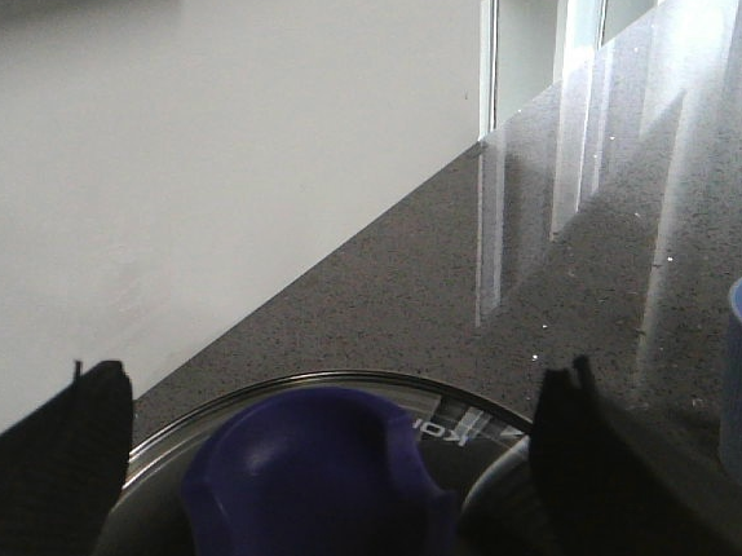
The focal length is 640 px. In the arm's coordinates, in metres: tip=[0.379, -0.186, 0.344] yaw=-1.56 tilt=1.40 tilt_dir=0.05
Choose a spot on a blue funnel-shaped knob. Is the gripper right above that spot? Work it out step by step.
Blue funnel-shaped knob: pixel (314, 477)
Spot straight below the gripper: (359, 533)
Error right in the picture ≈ -0.010 m
Error up in the picture ≈ 0.014 m
Picture right, in the arm's axes = (cos(yaw), sin(yaw)) = (cos(-1.56), sin(-1.56)) = (0.011, -1.000)
Picture up, in the arm's axes = (-sin(yaw), cos(yaw)) = (1.000, 0.011)
Move = error right × picture right + error up × picture up = -0.010 × (0.011, -1.000) + 0.014 × (1.000, 0.011) = (0.014, 0.010) m
New position = tip + move = (0.379, -0.186) + (0.014, 0.010) = (0.393, -0.176) m
Length of the move = √(0.014² + 0.010²) = 0.017 m
Lined up (within 0.02 m)? 0.017 < 0.02, so yes
